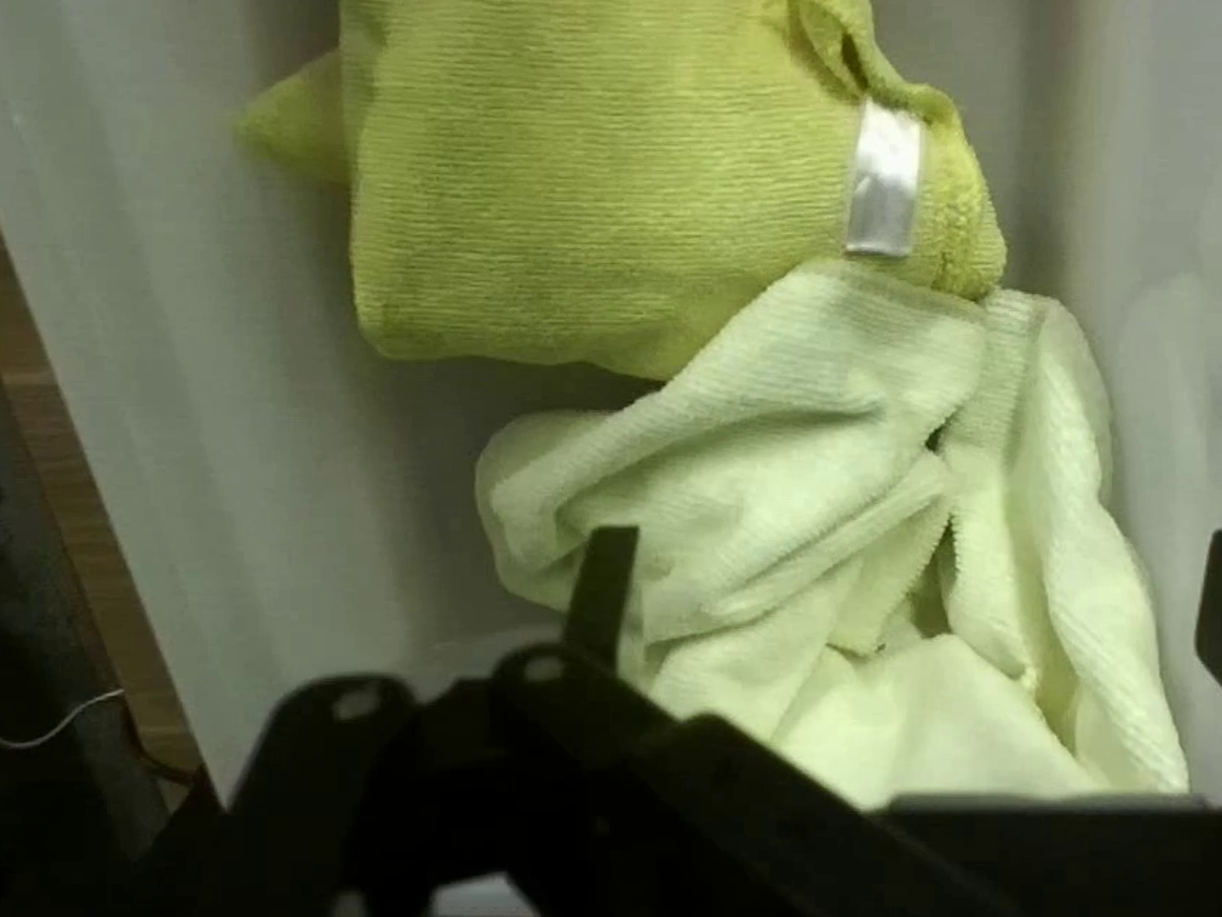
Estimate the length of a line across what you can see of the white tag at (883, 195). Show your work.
Physical size ≈ 3.5 cm
Opposite edges: (877, 254), (894, 110)
Size in the image = √((894 - 877)² + (254 - 110)²) = 145 px
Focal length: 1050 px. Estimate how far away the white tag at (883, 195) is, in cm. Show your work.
Distance from the camera = focal length × physical size / size in the image = 1050 × 3.5 / 145 = 25.3 cm
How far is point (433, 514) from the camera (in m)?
0.352
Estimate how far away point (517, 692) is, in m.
0.111
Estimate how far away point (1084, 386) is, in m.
0.282
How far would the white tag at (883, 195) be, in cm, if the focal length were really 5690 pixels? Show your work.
Distance from the camera = focal length × physical size / size in the image = 5690 × 3.5 / 145 = 137.3 cm
